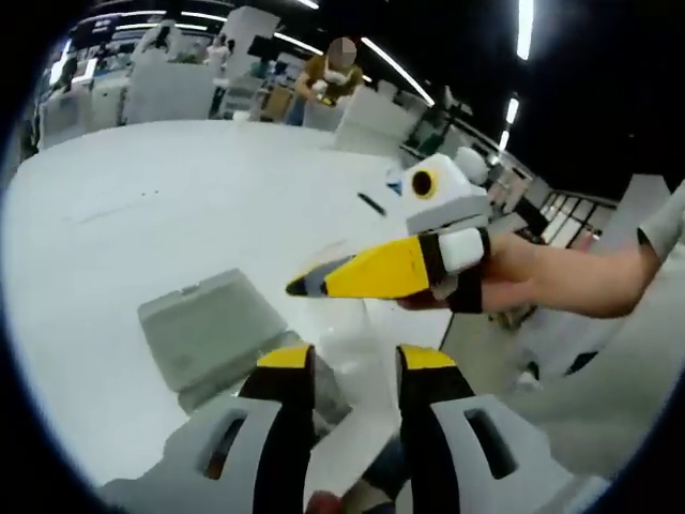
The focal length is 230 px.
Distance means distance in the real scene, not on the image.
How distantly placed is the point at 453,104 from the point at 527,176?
4.086m

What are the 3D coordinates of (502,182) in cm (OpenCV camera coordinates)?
(338.4, -149.3, 416.4)

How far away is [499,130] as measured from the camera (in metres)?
3.875

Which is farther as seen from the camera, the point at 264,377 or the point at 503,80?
the point at 503,80

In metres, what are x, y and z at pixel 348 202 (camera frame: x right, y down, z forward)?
(-0.011, -0.138, 0.675)

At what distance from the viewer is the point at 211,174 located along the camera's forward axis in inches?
18.80

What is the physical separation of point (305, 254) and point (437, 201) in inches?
11.69

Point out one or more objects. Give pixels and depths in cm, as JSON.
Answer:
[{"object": "grey dual guide fixture", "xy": [209, 327], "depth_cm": 22.7}, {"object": "white desk", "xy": [161, 193], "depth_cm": 34.8}]

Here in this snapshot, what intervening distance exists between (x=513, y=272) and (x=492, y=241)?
0.038m

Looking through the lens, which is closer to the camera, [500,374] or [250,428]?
[250,428]

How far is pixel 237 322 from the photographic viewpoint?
252mm

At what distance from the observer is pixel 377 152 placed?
4.723 ft

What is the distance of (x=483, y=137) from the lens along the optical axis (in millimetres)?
4234

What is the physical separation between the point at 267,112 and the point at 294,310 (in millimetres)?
4327

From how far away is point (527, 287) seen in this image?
0.533ft

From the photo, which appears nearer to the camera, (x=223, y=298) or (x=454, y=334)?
(x=223, y=298)

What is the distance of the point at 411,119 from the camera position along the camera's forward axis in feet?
4.881

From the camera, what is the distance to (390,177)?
1.125 meters
